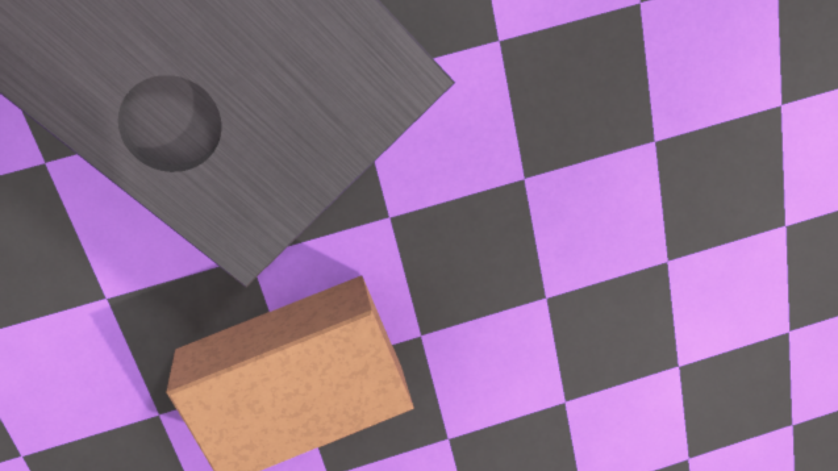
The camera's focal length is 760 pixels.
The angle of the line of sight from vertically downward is 25°.
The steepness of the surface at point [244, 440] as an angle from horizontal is 0°.
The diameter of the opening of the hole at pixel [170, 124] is 2cm.
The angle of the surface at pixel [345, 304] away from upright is 0°.
